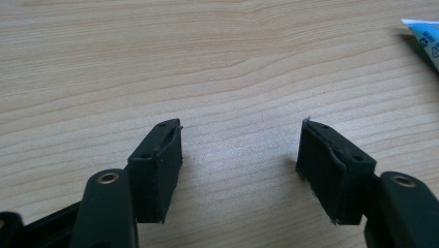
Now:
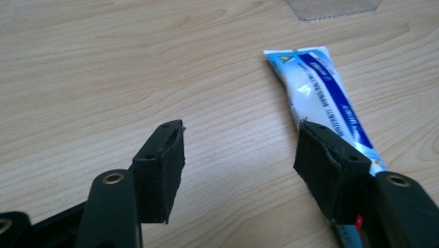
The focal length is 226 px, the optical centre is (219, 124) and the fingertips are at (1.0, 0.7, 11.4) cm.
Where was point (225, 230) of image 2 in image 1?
out of view
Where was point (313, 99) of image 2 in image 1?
out of view
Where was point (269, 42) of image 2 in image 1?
[399, 13]
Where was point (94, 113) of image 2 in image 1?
[173, 73]
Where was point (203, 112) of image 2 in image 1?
[320, 90]
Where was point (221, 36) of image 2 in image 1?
[332, 0]
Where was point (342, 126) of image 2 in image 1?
out of view
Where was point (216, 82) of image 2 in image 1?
[334, 54]
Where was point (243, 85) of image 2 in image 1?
[372, 62]
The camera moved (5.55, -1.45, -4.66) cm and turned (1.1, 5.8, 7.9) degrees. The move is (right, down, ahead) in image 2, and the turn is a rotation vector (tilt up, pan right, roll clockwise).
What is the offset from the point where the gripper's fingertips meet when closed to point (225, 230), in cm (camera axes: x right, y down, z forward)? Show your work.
Same point in image 1: out of view, so can't triangulate
Depth ≈ 13.8 cm
Right of the camera = (x − centre x) × depth / focal length = (225 − 219) × 13.8 / 226 = 0.4 cm
Down from the camera = (y − centre y) × depth / focal length = (230 − 124) × 13.8 / 226 = 6.5 cm
From the fingertips = (right, down, depth) − fingertips = (0.4, 6.5, 13.8) − (1.0, 0.7, 11.4) = (-0.6, 5.8, 2.4) cm
Would the fingertips close on that exact spot? no
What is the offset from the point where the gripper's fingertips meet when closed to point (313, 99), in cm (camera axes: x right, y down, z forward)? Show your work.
Same point in image 1: out of view, so can't triangulate
Depth ≈ 16.0 cm
Right of the camera = (x − centre x) × depth / focal length = (313 − 219) × 16.0 / 226 = 6.7 cm
Down from the camera = (y − centre y) × depth / focal length = (99 − 124) × 16.0 / 226 = -1.8 cm
From the fingertips = (right, down, depth) − fingertips = (6.7, -1.8, 16.0) − (1.0, 0.7, 11.4) = (5.7, -2.5, 4.6) cm
Would the fingertips close on that exact spot? no
